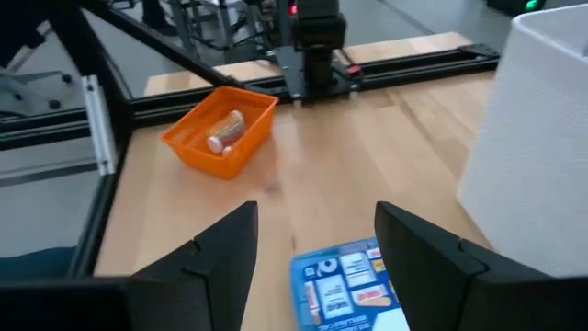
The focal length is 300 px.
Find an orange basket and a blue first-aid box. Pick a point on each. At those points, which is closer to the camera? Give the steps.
Orange basket: at (185, 137), depth ~ 45.0 cm
Blue first-aid box: at (345, 300), depth ~ 26.6 cm
Depths: 26.6 < 45.0
Answer: blue first-aid box
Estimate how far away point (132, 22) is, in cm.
43.0
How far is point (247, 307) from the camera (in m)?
0.308
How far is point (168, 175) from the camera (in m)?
0.447
